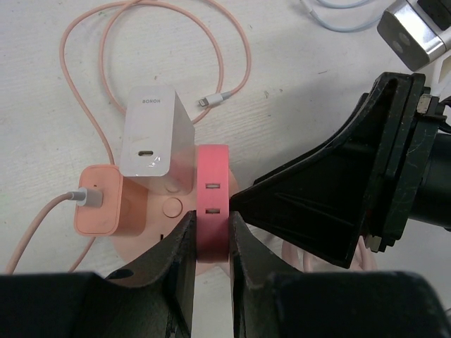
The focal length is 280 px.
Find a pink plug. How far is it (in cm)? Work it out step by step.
Pixel: (213, 190)
Endpoints: (212, 144), (212, 262)
Span in pixels = 262 - 144 = 118 px
Physical span ≈ 5.7 cm
Depth = focal length × physical span / span in pixels = 280 × 5.7 / 118 = 13.5 cm
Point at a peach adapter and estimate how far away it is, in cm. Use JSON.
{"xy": [104, 209], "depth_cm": 15.3}
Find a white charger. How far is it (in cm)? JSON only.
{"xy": [151, 134], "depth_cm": 12.9}
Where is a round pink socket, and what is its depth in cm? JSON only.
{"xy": [169, 208], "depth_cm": 17.6}
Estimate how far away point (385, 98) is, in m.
0.131
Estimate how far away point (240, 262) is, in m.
0.084
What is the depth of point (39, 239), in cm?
21.7
